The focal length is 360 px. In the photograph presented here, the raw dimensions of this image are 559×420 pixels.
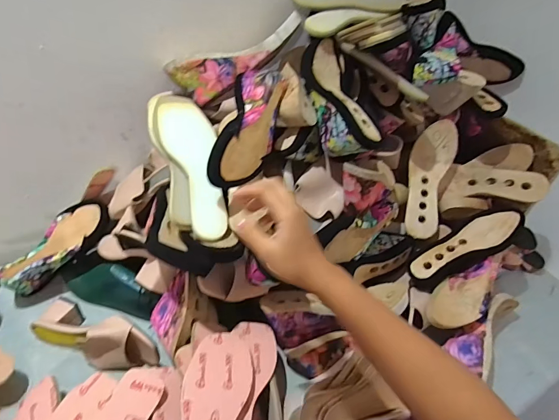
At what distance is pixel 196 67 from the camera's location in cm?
60.0

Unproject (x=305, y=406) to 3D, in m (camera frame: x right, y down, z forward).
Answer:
(0.034, 0.257, 0.466)

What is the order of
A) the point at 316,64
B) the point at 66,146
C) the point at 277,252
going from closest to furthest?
the point at 277,252
the point at 316,64
the point at 66,146

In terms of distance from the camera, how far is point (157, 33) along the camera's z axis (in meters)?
0.767

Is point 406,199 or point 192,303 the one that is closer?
point 192,303

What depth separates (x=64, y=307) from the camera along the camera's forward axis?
62.4 cm

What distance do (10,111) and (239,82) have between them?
15.36 inches

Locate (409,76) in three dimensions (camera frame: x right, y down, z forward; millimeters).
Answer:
(244, -250, 667)

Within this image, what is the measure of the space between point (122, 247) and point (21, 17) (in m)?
0.431

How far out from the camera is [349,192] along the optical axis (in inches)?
21.94

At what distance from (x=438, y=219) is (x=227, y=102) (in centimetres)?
46.2

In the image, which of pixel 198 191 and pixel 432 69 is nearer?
pixel 198 191

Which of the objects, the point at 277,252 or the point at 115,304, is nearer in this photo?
the point at 277,252

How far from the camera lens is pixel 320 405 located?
47.7 cm

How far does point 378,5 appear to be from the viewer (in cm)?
83.2

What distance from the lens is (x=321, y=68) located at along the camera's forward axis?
2.007 feet

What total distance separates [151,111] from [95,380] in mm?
415

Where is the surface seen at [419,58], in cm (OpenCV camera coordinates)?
(26.4, -28.6, 66.9)

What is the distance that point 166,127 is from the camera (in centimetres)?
56.9

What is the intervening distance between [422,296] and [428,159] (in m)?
0.298

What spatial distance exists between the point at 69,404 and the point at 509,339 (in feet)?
2.464

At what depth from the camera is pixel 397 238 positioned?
27.62 inches

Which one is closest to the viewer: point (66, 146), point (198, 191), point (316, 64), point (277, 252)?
point (277, 252)
